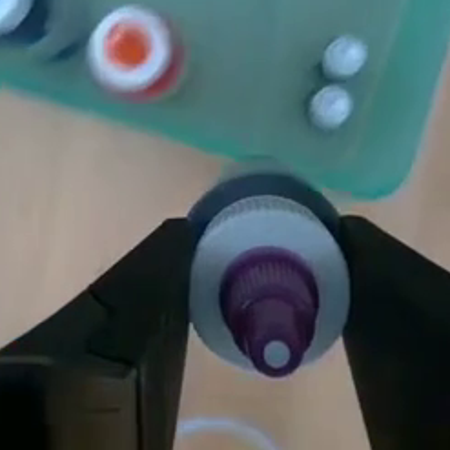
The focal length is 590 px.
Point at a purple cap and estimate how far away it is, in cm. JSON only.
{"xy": [268, 303], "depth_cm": 8.5}
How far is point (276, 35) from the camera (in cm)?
30.3
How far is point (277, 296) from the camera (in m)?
0.086
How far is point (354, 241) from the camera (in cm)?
9.4
